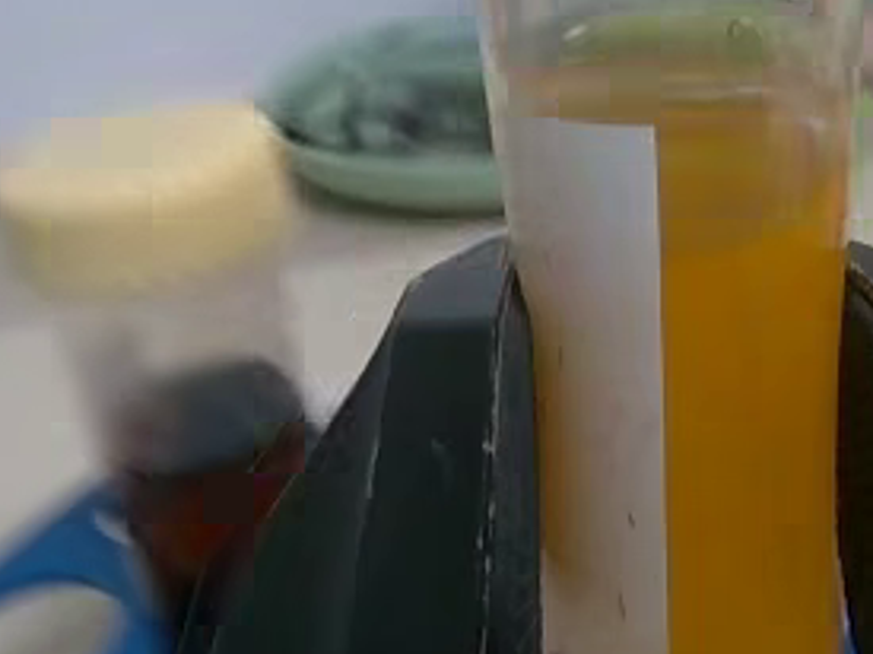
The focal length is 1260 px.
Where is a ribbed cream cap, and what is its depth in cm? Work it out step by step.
Pixel: (160, 198)
Endpoints: (8, 229), (282, 161)
Size in pixels = √((282 - 8)² + (229 - 161)²) = 282 px
Actual size ≈ 3.0 cm
Distance = focal length · actual size / size in pixels = 1260 · 3.0 / 282 = 13.4 cm
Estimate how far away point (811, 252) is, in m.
0.08
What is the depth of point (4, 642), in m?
0.18
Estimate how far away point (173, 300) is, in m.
0.14
